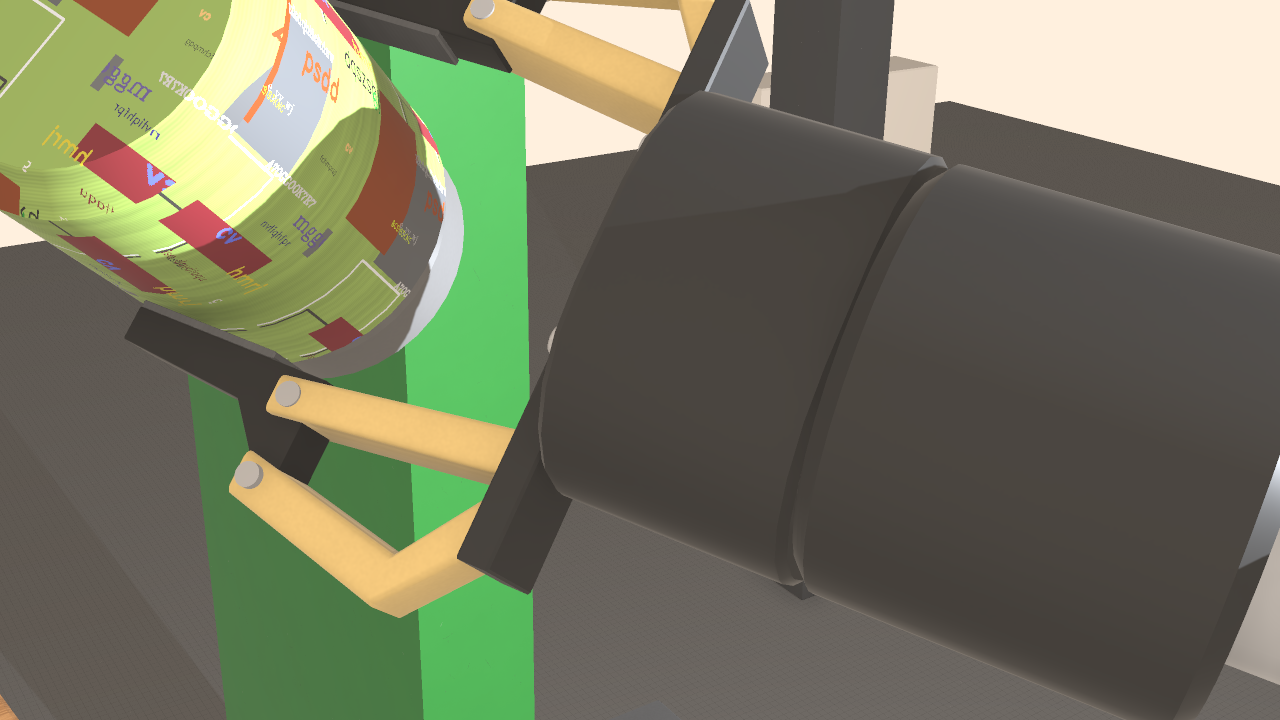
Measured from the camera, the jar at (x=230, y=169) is 23 centimeters away.
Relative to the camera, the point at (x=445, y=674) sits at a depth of 122 centimeters.
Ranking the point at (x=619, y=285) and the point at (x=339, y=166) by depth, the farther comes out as the point at (x=339, y=166).
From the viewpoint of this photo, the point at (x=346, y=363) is 30 centimeters away.
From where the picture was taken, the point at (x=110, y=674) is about 225 centimeters away.
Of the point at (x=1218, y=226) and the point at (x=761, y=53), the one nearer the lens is the point at (x=761, y=53).
